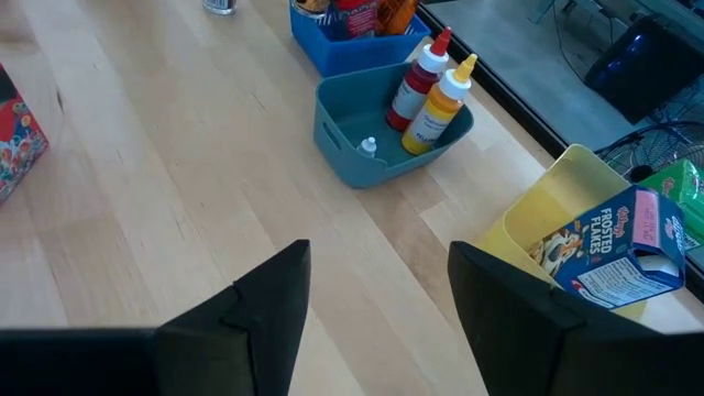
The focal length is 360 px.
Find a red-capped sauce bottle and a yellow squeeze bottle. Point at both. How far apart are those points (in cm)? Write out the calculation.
Red-capped sauce bottle: pixel (424, 73), depth ≈ 35.1 cm
Yellow squeeze bottle: pixel (443, 102), depth ≈ 33.8 cm
Gap in the image plane ≈ 3.6 cm
Depth gap = 35.1 − 33.8 = 1.3 cm
Total distance = √(gap in the image plane² + depth gap²) = √(3.6² + 1.3²) = 3.8 cm
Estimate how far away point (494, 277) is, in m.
0.08
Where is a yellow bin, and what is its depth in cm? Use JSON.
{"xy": [580, 182], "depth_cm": 39.6}
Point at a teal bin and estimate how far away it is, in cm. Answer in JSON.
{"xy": [355, 94], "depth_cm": 37.1}
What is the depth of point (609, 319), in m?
0.06
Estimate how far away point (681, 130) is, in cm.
152.2
